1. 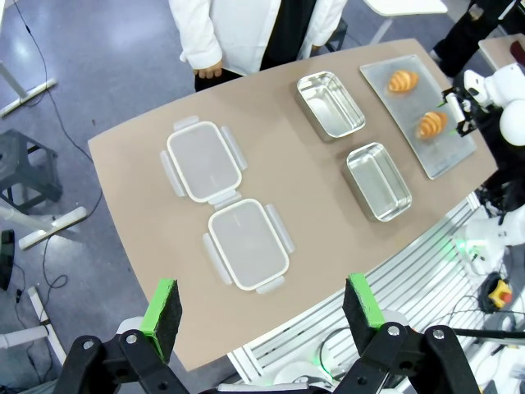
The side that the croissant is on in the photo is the right.
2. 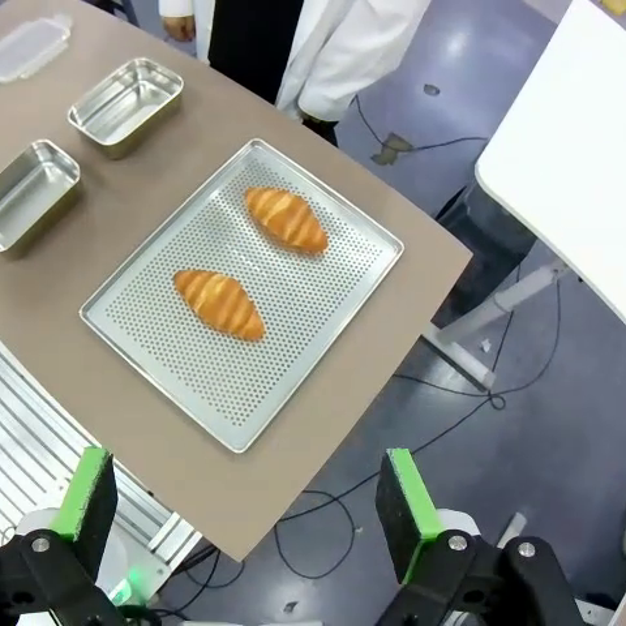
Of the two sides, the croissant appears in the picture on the left.
